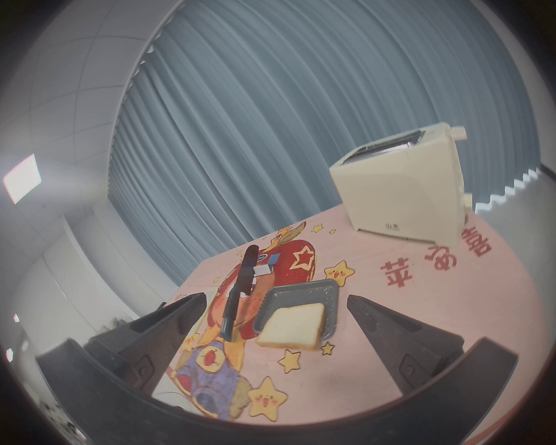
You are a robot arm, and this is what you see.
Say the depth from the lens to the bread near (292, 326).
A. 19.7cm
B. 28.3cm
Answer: A
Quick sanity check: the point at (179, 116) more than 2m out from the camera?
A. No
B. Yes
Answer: A
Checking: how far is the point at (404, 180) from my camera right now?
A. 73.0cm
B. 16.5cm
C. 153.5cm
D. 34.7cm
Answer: B
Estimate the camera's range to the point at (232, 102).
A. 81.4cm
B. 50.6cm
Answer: A
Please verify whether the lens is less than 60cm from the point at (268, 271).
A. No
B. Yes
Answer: B
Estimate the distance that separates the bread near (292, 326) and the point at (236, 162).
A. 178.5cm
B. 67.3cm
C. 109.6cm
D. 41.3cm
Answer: C
